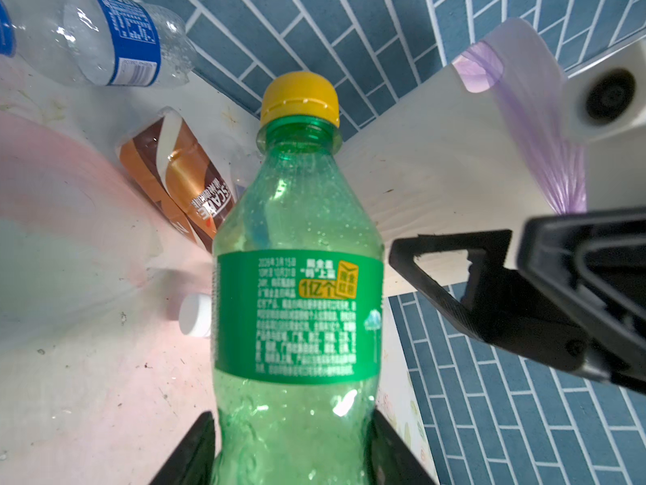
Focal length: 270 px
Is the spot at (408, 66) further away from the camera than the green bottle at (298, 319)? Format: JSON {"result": true}
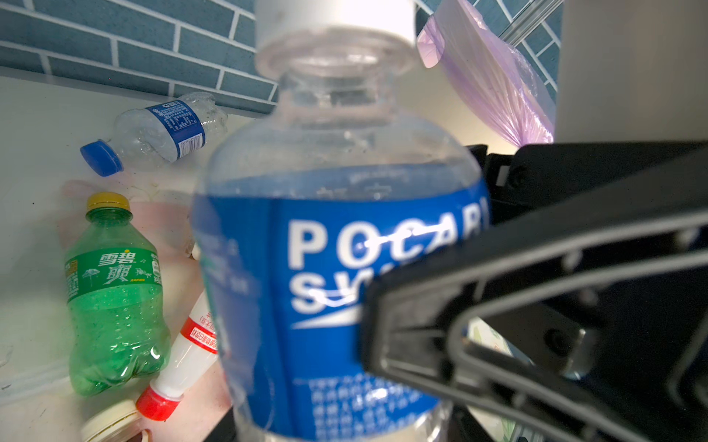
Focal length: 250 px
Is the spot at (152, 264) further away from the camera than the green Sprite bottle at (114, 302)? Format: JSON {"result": true}
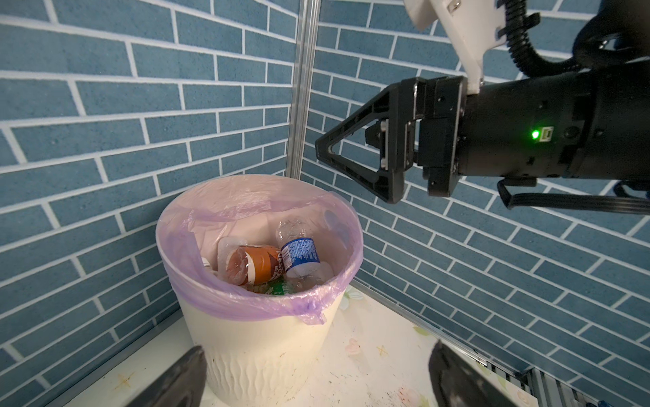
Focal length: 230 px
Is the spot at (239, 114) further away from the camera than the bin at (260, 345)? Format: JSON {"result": true}
